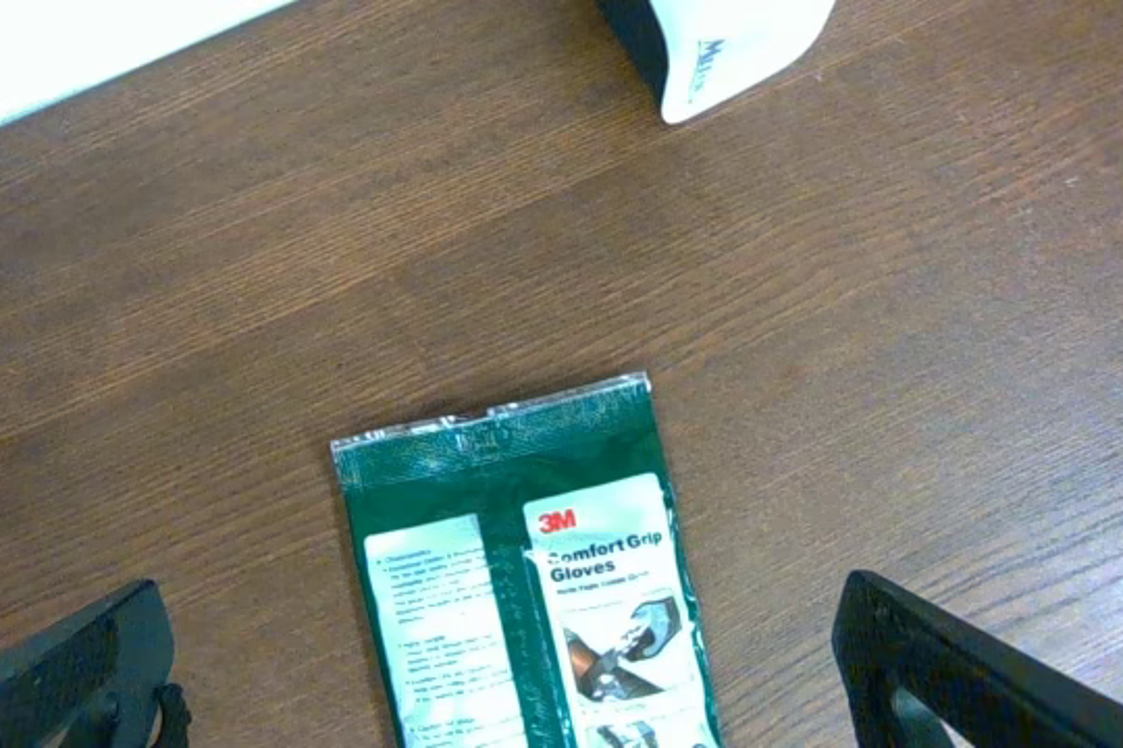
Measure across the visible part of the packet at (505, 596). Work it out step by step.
Actual size ~ 13.6 cm
Edges: (372, 626), (683, 558)
Size in pixels = sqrt((683 - 372)**2 + (626 - 558)**2) = 318 px
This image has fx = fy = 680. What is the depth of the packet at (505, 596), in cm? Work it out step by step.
Distance = focal length * actual size / size in pixels = 680 * 13.6 / 318 = 29.1 cm
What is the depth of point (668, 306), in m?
0.319
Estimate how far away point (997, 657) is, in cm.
6.9
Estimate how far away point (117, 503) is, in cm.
30.6
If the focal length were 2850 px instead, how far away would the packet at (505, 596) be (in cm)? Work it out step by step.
Distance = focal length * actual size / size in pixels = 2850 * 13.6 / 318 = 121.9 cm
